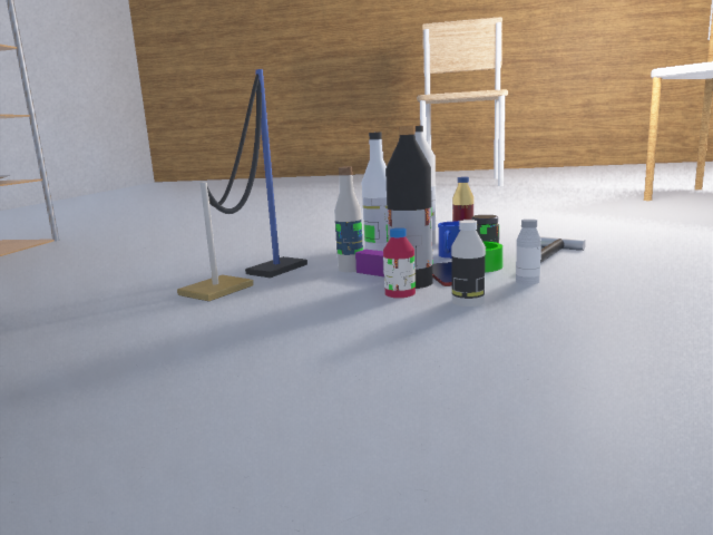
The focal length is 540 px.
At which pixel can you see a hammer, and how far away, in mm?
(559, 245), 1283 mm

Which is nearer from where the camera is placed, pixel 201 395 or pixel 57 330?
pixel 201 395

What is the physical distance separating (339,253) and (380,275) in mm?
115

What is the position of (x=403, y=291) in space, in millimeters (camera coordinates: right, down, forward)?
(88, 45, 1008)

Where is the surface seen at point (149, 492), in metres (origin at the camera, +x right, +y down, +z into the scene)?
(-0.188, 0.204, 0.491)

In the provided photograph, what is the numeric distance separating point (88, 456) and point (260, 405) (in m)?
0.18

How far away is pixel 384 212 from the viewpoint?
4.234 ft

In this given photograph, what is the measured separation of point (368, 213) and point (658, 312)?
0.66 m

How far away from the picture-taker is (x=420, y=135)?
4.569ft

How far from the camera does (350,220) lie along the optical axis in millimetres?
1185

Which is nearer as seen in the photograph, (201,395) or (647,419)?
(647,419)

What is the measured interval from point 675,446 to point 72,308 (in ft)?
3.35

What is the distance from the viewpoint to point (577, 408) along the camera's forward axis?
23.35 inches

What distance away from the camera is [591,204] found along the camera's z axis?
197.8 cm

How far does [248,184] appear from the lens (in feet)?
3.83

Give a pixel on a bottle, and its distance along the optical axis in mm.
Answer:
[468, 266], 925 mm

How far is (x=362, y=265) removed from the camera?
1.19 metres

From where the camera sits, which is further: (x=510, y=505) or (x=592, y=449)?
(x=592, y=449)

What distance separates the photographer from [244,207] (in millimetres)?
2404
